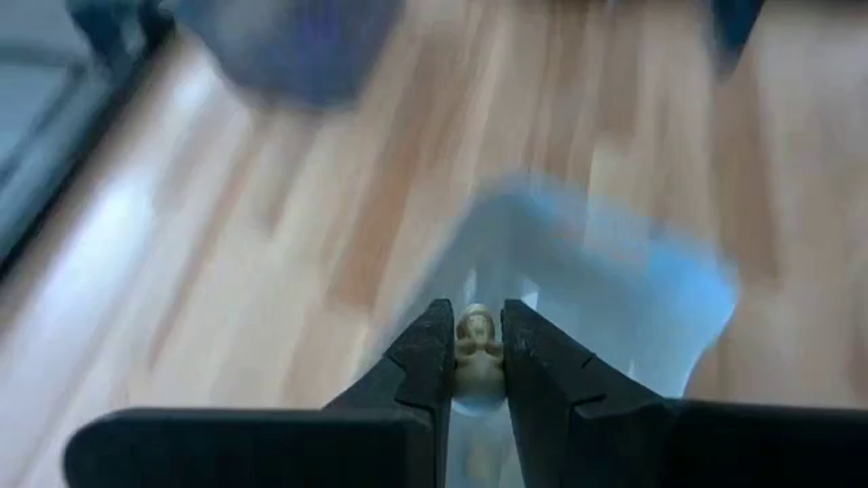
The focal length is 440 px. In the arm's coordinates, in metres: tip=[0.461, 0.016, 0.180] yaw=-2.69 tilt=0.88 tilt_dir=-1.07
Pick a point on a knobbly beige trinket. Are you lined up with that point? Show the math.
Knobbly beige trinket: at (476, 355)
Where the gripper would land if it went straight down: (475, 430)
Offset right in the image ≈ 0.000 m
Offset up in the image ≈ -0.011 m (measured parallel to the ground, though from here the point appears above the landing spot)
Image right, in the arm's axes = (cos(yaw), sin(yaw)) = (cos(-2.69), sin(-2.69)) = (-0.900, -0.436)
Image up, in the arm's axes = (-sin(yaw), cos(yaw)) = (0.436, -0.900)
Move = offset right · image right + offset up · image up = 0.000 · (-0.900, -0.436) + (-0.011) · (0.436, -0.900) = (-0.005, 0.010) m
Target = tip + move = (0.461, 0.016) + (-0.005, 0.010) = (0.456, 0.026) m
Length of the move = √((-0.005)² + 0.010²) = 0.011 m
Lined up (within 0.02 m)? 0.011 < 0.02, so yes
